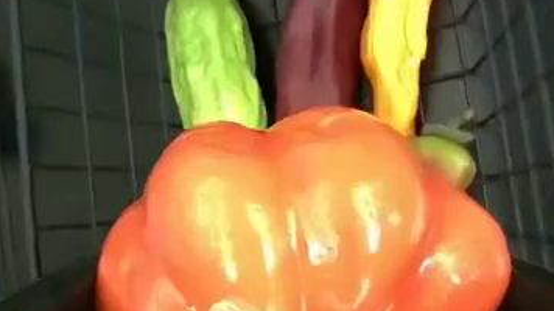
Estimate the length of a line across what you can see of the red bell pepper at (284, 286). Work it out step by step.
Real size: about 7.0 cm
Edge pixels: (98, 286), (506, 286)
Apparent size = 506 - 98 = 408 px
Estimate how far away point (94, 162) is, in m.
0.381
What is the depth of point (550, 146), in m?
0.255
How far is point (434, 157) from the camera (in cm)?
24.2
